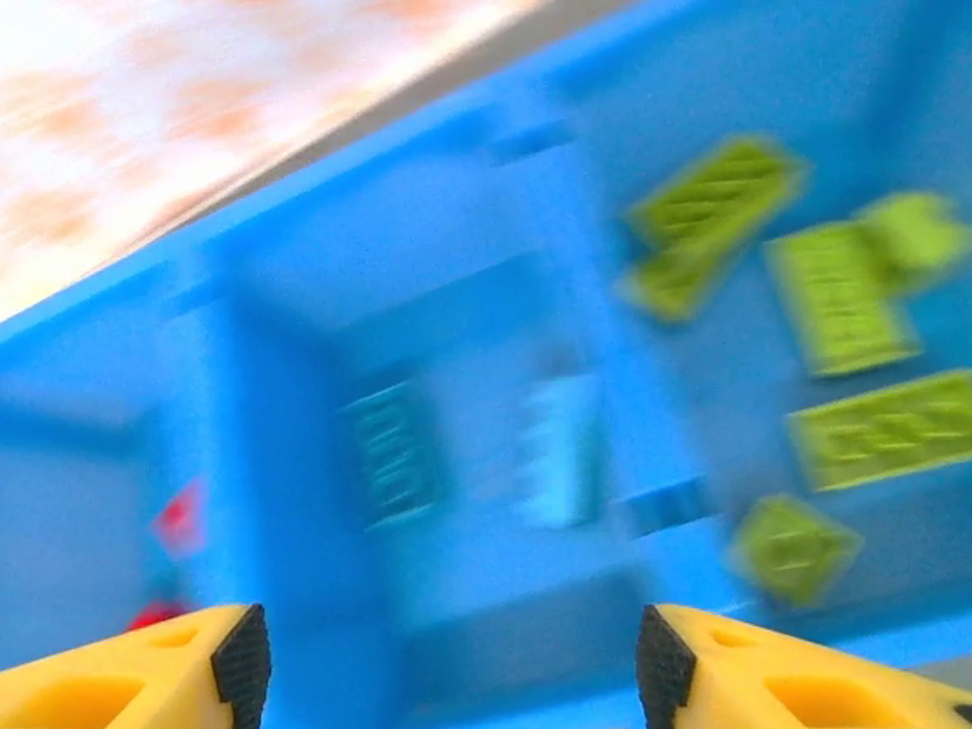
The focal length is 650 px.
As the wrist camera sees it, which direction, left or right, takes the gripper away from contact with the lime green brick seen at x=794, y=552?
Answer: left
After spinning the image a half circle, would the lime green lego seen at x=903, y=428 lie right or left of centre?
Answer: left
Which direction, left or right, would you tug the lime green brick seen at x=794, y=552 to get it nearer the middle of the image?
Answer: left
